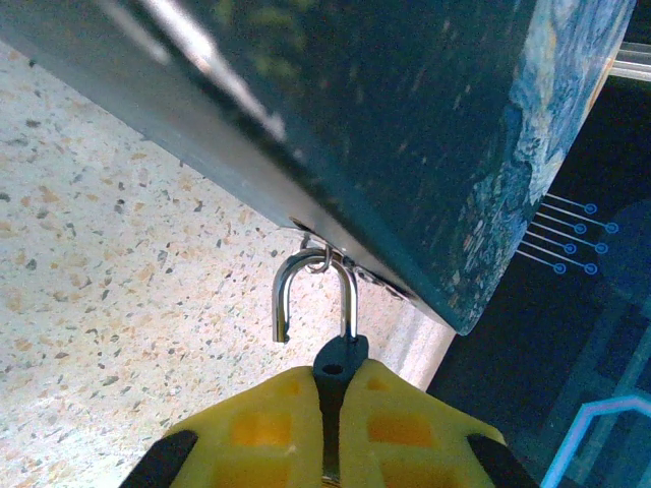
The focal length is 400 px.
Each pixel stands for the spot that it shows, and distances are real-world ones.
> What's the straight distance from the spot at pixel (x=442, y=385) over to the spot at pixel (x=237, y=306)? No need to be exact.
~0.62 m
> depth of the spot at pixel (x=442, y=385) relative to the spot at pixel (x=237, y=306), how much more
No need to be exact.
~0.53 m
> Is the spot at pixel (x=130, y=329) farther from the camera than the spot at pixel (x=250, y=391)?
yes
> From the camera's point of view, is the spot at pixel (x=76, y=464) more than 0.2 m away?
no
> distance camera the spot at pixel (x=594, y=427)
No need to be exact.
~0.58 m
